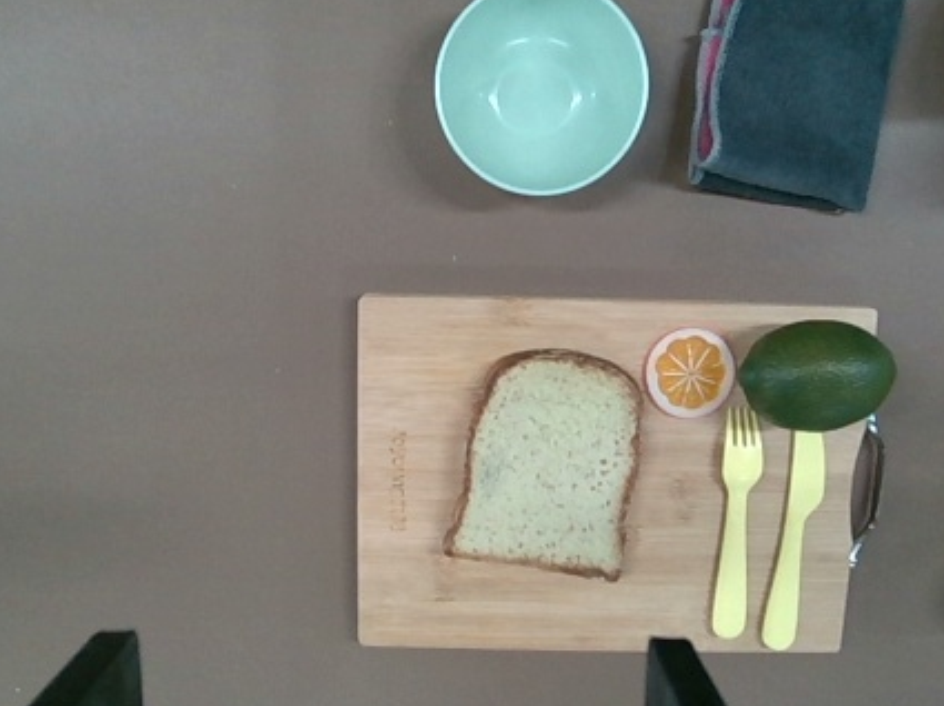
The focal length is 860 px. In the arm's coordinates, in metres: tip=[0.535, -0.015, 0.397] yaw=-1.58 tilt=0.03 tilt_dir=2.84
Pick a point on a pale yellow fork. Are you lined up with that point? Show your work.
Pale yellow fork: at (742, 469)
Where the gripper would land: (440, 352)
Error right in the picture ≈ 0.194 m
Error up in the picture ≈ -0.076 m
Picture right, in the arm's axes = (cos(yaw), sin(yaw)) = (cos(-1.58), sin(-1.58)) = (-0.009, -1.000)
Picture up, in the arm's axes = (-sin(yaw), cos(yaw)) = (1.000, -0.009)
Move = error right * picture right + error up * picture up = 0.194 * (-0.009, -1.000) + (-0.076) * (1.000, -0.009) = (-0.078, -0.193) m
New position = tip + move = (0.535, -0.015) + (-0.078, -0.193) = (0.457, -0.208) m
Distance to move = sqrt((-0.078)^2 + (-0.193)^2) = 0.208 m
Lined up (within 0.02 m)? 0.208 >= 0.02, so no
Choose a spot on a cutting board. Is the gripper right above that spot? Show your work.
Cutting board: at (432, 351)
Where the gripper would land: (440, 352)
Error right in the picture ≈ -0.005 m
Error up in the picture ≈ 0.001 m
Picture right, in the arm's axes = (cos(yaw), sin(yaw)) = (cos(-1.58), sin(-1.58)) = (-0.009, -1.000)
Picture up, in the arm's axes = (-sin(yaw), cos(yaw)) = (1.000, -0.009)
Move = error right * picture right + error up * picture up = -0.005 * (-0.009, -1.000) + 0.001 * (1.000, -0.009) = (0.001, 0.005) m
New position = tip + move = (0.535, -0.015) + (0.001, 0.005) = (0.536, -0.010) m
Distance to move = sqrt(0.001^2 + 0.005^2) = 0.005 m
Lined up (within 0.02 m)? 0.005 < 0.02, so yes
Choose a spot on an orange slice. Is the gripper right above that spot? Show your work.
Orange slice: at (691, 362)
Where the gripper would land: (440, 352)
Error right in the picture ≈ 0.159 m
Error up in the picture ≈ -0.008 m
Picture right, in the arm's axes = (cos(yaw), sin(yaw)) = (cos(-1.58), sin(-1.58)) = (-0.009, -1.000)
Picture up, in the arm's axes = (-sin(yaw), cos(yaw)) = (1.000, -0.009)
Move = error right * picture right + error up * picture up = 0.159 * (-0.009, -1.000) + (-0.008) * (1.000, -0.009) = (-0.009, -0.159) m
New position = tip + move = (0.535, -0.015) + (-0.009, -0.159) = (0.526, -0.174) m
Distance to move = sqrt((-0.009)^2 + (-0.159)^2) = 0.159 m
Lined up (within 0.02 m)? 0.159 >= 0.02, so no
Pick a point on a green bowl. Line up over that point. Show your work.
Green bowl: at (538, 76)
Where the gripper would land: (440, 352)
Error right in the picture ≈ 0.061 m
Error up in the picture ≈ 0.169 m
Picture right, in the arm's axes = (cos(yaw), sin(yaw)) = (cos(-1.58), sin(-1.58)) = (-0.009, -1.000)
Picture up, in the arm's axes = (-sin(yaw), cos(yaw)) = (1.000, -0.009)
Move = error right * picture right + error up * picture up = 0.061 * (-0.009, -1.000) + 0.169 * (1.000, -0.009) = (0.168, -0.063) m
New position = tip + move = (0.535, -0.015) + (0.168, -0.063) = (0.703, -0.078) m
Distance to move = sqrt(0.168^2 + (-0.063)^2) = 0.179 m
Lined up already (within 0.02 m)? 0.179 >= 0.02, so no
